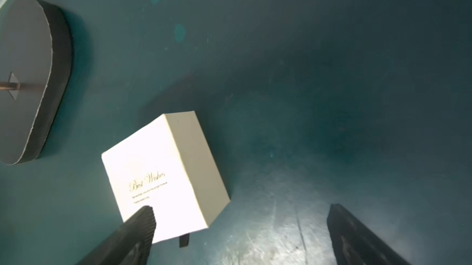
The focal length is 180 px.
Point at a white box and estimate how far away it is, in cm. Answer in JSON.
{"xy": [160, 165], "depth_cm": 13.8}
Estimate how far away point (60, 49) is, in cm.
21.3
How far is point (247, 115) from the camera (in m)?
0.149
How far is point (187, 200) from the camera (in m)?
0.130
